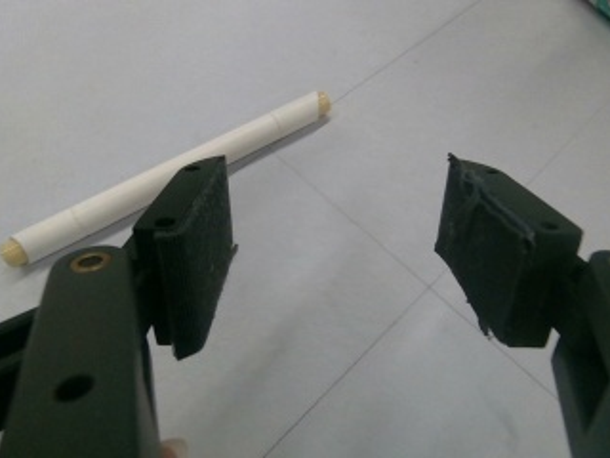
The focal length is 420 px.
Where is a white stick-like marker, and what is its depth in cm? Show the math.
Position in the image: (88, 216)
Edge pixels: (3, 258), (327, 96)
Span in pixels = √((327 − 3)² + (258 − 96)²) = 362 px
Physical span ≈ 14.7 cm
Distance from the camera = focal length × physical span ÷ span in pixels = 420 × 14.7 ÷ 362 = 17.1 cm
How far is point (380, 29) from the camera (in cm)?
23.0
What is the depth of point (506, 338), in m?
0.085
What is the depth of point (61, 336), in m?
0.060
